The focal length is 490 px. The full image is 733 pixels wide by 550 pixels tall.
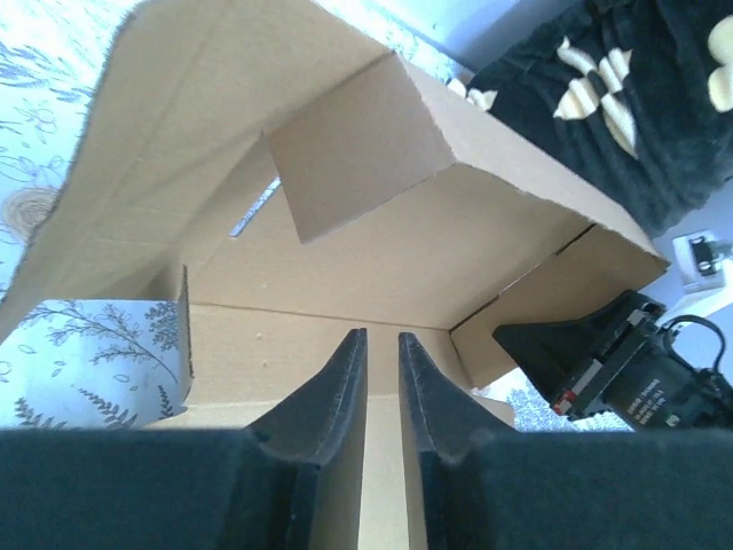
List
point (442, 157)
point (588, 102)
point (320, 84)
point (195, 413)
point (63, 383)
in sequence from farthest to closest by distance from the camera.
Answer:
point (588, 102) > point (63, 383) > point (195, 413) > point (320, 84) > point (442, 157)

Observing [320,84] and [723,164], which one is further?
[723,164]

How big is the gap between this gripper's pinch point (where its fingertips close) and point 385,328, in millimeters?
243

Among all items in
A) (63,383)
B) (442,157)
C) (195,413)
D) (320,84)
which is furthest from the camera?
(63,383)

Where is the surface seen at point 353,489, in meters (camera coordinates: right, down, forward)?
(-0.003, 0.044, 0.101)

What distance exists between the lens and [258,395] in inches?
11.28

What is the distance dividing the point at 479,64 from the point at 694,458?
80.7 cm

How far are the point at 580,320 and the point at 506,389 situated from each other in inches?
7.79

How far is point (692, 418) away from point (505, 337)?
14.5cm

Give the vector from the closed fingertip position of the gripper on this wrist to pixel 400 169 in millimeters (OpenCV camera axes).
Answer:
(5, -55, 13)

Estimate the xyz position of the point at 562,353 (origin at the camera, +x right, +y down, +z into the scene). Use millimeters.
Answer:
(147, 59, 359)

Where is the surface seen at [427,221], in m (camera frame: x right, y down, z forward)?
(0.036, -0.031, 0.284)

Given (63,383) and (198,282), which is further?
(63,383)

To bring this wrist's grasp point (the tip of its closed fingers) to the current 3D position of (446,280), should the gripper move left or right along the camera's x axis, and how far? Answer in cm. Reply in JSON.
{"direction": "right", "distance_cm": 5.3}

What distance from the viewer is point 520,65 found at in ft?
2.009

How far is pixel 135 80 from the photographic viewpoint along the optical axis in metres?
0.136

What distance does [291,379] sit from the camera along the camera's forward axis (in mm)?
309

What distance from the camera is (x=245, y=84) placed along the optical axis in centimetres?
16.4

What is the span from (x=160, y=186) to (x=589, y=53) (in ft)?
1.880

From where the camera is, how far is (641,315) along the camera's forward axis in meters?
0.314

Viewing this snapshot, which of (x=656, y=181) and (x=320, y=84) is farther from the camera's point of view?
(x=656, y=181)

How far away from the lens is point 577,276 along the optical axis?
1.194 ft

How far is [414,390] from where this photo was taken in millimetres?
98

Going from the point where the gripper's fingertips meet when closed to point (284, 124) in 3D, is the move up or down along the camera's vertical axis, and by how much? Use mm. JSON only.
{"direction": "up", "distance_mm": 77}

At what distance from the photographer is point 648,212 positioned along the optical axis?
602mm

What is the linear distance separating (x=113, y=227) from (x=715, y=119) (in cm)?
62.7

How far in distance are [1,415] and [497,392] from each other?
1.385 ft
